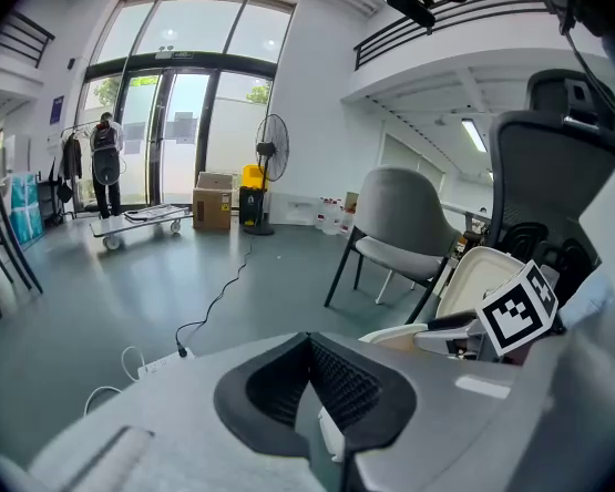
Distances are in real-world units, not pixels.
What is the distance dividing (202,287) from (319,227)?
2218mm

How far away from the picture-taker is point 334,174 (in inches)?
119.32

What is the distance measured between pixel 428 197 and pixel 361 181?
3.258 meters

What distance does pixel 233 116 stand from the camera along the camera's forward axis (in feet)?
7.331

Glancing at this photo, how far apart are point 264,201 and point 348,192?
173.1 cm

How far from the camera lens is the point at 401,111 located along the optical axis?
271.9 centimetres

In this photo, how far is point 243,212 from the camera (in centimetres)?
239.0

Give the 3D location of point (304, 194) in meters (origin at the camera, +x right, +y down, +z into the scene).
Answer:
(-0.059, -0.916, 2.901)

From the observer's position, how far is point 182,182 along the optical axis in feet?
7.525

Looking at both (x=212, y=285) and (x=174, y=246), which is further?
(x=174, y=246)

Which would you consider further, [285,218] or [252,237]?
[285,218]

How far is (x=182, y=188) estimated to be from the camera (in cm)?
233.7

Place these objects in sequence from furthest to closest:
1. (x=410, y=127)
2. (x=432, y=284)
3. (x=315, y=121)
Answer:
1. (x=410, y=127)
2. (x=315, y=121)
3. (x=432, y=284)

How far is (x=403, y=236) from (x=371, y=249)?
234 millimetres

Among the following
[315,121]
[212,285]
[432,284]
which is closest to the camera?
[432,284]

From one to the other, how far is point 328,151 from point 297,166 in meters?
0.682

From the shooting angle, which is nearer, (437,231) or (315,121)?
(437,231)

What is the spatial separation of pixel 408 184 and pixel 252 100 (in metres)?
3.130

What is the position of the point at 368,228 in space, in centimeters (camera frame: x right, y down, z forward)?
(24.5, -7.0, 65.0)

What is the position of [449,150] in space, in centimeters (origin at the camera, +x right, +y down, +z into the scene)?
(400.7, -276.2, 354.9)

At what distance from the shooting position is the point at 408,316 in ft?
3.247

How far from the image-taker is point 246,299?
0.918 m

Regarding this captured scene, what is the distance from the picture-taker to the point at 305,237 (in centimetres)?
229.4
